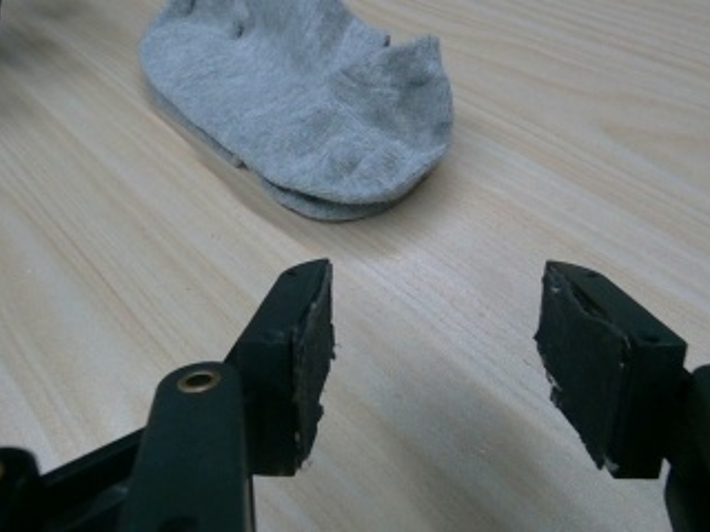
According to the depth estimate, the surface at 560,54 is 20.2 centimeters from the camera.
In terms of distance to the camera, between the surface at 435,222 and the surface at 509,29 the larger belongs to the surface at 509,29.
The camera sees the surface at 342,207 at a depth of 16.8 centimeters.
